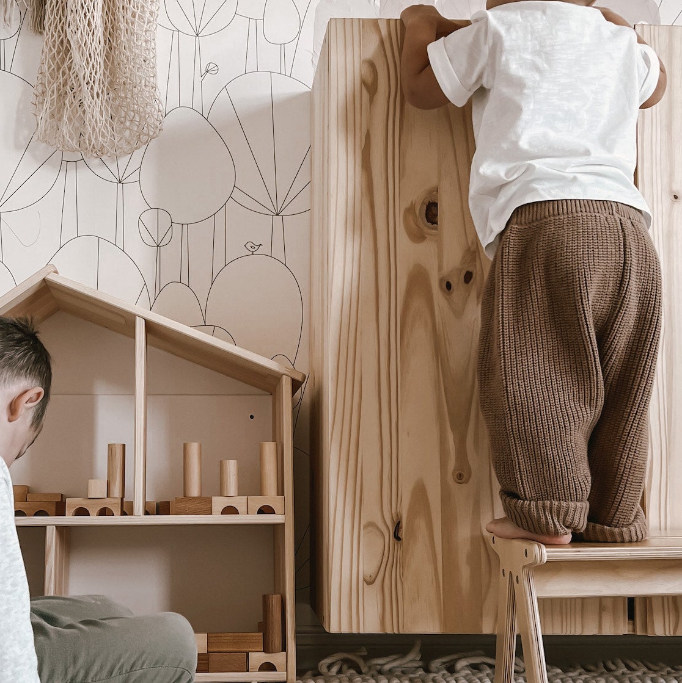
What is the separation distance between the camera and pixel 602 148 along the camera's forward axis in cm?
114

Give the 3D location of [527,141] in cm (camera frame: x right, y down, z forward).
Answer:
(24, -26, 111)

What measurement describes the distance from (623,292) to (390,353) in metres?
0.34

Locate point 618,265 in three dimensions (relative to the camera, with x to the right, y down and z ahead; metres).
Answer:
(0.35, -0.10, 1.06)

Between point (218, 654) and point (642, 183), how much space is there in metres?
0.95

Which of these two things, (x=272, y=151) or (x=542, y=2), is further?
(x=272, y=151)

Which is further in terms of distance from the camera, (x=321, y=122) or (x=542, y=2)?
(x=321, y=122)

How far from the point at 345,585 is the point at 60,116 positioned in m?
0.97

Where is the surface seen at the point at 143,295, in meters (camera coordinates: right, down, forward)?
(-0.36, -0.08, 1.53)

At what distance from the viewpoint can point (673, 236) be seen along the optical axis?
128cm

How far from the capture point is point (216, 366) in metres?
1.46

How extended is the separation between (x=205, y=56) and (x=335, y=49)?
16.4 inches

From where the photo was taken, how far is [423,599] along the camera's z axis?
1.20m

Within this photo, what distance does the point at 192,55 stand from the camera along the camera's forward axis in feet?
5.25

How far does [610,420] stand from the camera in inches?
42.7

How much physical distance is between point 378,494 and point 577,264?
431 millimetres

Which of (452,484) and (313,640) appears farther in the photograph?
(313,640)

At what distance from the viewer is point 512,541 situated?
1047 millimetres

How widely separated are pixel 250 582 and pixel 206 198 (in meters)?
0.70

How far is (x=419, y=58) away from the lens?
1.21 m

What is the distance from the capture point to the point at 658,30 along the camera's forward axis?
1318mm

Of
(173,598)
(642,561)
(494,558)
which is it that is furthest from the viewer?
(173,598)

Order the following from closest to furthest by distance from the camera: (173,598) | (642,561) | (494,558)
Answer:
1. (642,561)
2. (494,558)
3. (173,598)
